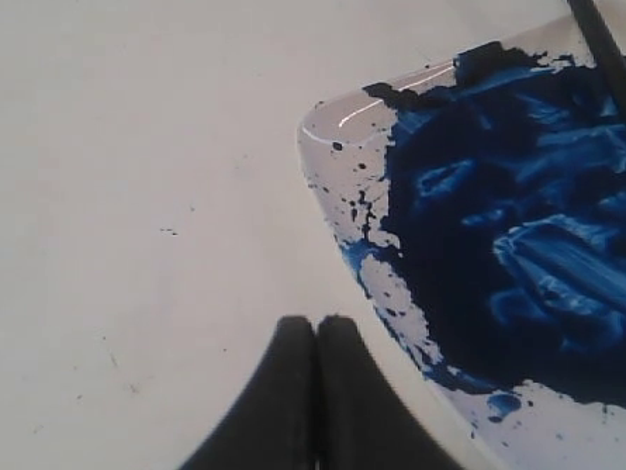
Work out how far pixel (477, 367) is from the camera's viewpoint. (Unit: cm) 23.5 cm
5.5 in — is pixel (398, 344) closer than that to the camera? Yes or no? no
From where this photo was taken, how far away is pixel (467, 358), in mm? 237 mm
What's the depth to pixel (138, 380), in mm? 246 mm
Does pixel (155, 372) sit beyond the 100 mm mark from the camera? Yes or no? yes
